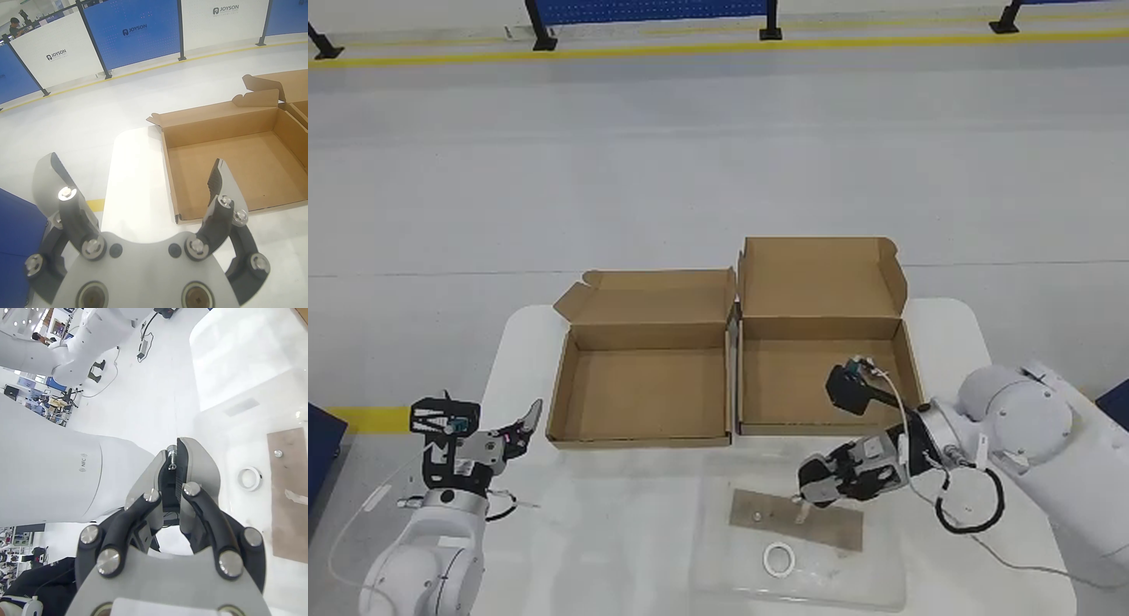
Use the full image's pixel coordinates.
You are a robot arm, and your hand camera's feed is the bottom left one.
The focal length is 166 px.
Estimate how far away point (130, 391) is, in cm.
244.2
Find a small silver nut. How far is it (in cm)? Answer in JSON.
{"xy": [278, 453], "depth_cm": 30.0}
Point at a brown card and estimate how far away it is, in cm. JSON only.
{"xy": [292, 517], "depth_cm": 26.4}
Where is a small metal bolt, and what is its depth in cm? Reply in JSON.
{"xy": [171, 453], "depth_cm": 12.6}
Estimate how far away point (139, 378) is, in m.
2.333
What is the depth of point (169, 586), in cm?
5.3
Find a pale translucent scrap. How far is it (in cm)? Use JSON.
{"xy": [301, 500], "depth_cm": 26.1}
